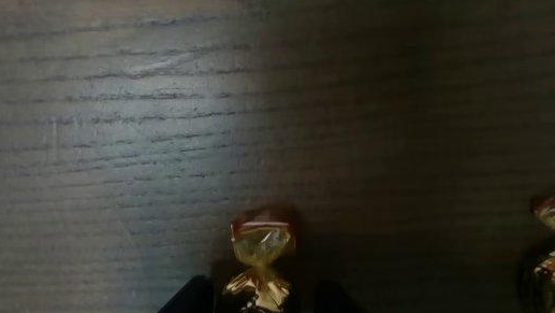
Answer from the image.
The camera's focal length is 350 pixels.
How far off is the gold-wrapped candy at (x=261, y=302) from whoever took this picture, in m? Answer: 0.086
What distance is there between the surface at (x=77, y=122) and the gold-wrapped candy at (x=261, y=302), in m? Answer: 0.069
From this vantage point, how far off is the surface at (x=380, y=131), in m? Answer: 0.096
Please report the distance between the lens and the surface at (x=276, y=74). [m] Answer: 0.093
Distance from the surface at (x=276, y=74) to the surface at (x=496, y=197), in m? Answer: 0.070
Depth of the surface at (x=173, y=178) from the viewer, in m? Answer: 0.097
From where this photo was taken, how far away is the surface at (x=77, y=122), in m? Answer: 0.095
